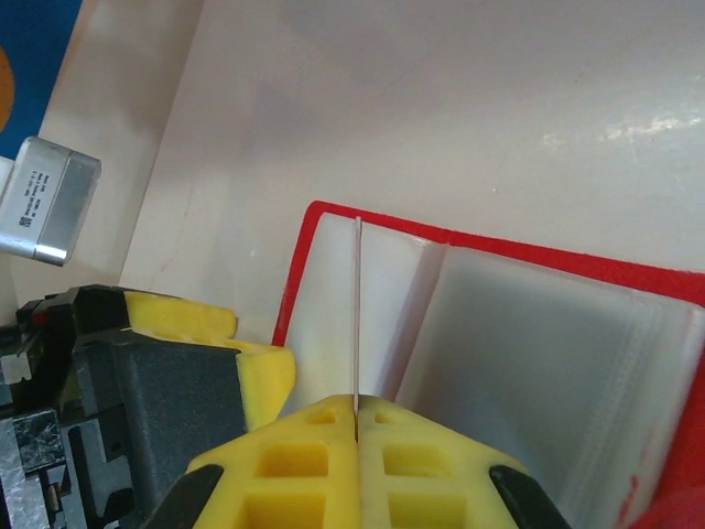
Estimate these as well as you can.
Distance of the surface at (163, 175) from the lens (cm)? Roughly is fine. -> 51cm.
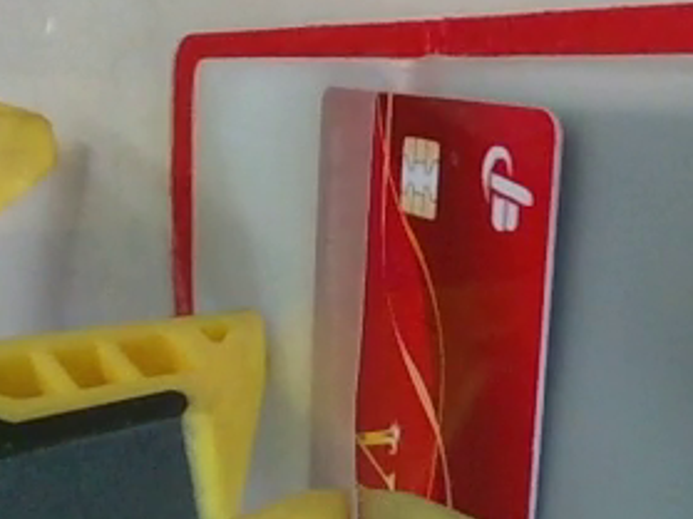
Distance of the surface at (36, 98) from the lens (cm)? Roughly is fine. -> 27cm.
